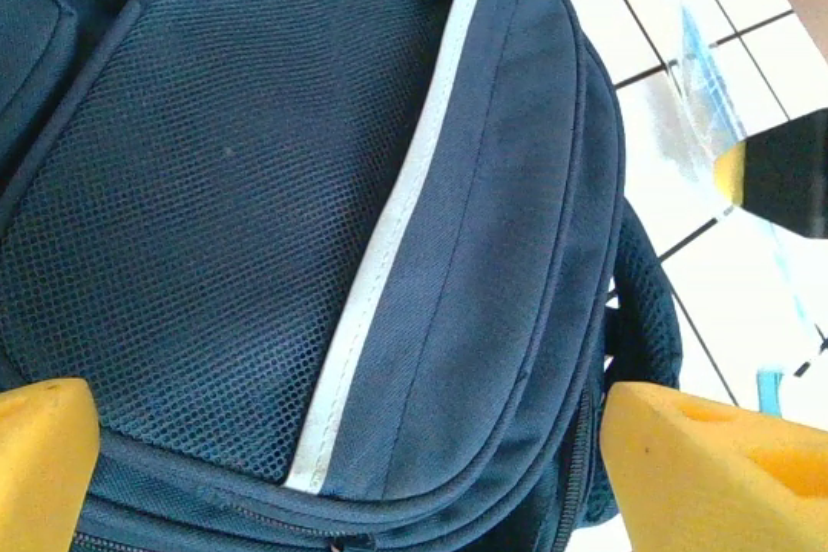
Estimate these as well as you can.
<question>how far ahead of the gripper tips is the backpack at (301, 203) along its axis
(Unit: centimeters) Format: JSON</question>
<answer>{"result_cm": 9.8}</answer>
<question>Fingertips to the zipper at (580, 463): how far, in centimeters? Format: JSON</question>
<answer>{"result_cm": 15.2}</answer>
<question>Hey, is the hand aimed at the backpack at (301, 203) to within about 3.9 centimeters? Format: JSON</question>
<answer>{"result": true}</answer>
